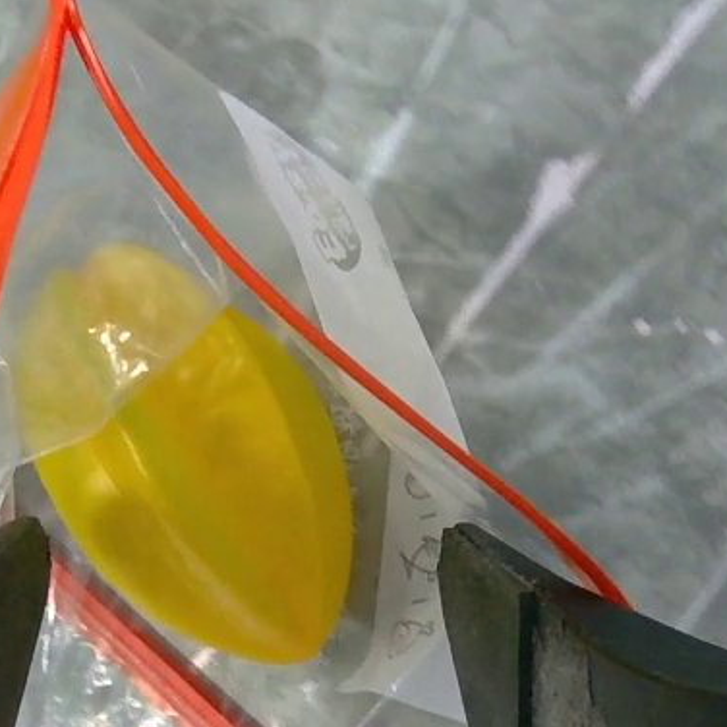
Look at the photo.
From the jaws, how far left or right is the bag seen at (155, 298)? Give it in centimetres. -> Maybe 2.1 centimetres left.
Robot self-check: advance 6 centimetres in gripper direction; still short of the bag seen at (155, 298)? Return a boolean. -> False
